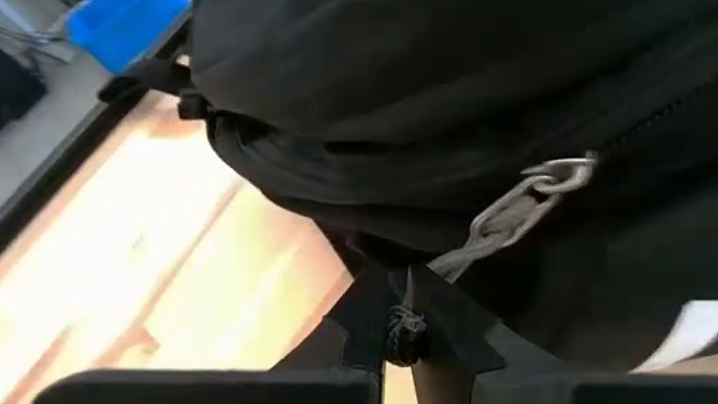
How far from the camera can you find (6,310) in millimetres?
334

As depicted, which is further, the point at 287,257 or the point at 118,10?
the point at 118,10

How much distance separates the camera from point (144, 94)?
0.43 m

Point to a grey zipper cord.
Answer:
(508, 221)

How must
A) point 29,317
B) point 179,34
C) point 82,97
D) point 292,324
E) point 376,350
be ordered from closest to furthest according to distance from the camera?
point 376,350, point 292,324, point 29,317, point 179,34, point 82,97

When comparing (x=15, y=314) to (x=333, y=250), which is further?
(x=15, y=314)

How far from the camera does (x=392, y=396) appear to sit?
0.630 ft

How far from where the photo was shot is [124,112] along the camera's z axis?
42.0 cm

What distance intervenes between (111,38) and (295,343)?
2.54m

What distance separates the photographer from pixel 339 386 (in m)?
0.04

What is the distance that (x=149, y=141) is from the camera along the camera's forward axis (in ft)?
1.25

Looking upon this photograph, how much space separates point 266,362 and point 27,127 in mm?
2834

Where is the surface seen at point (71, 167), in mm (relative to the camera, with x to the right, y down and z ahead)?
(-265, -32, 400)

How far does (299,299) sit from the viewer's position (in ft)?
0.78

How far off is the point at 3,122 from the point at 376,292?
3.16 meters

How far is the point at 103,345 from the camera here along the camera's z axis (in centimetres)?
27.6

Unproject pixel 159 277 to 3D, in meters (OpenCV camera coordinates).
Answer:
(-0.133, 0.050, 0.288)

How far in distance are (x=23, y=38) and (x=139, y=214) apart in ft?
10.53
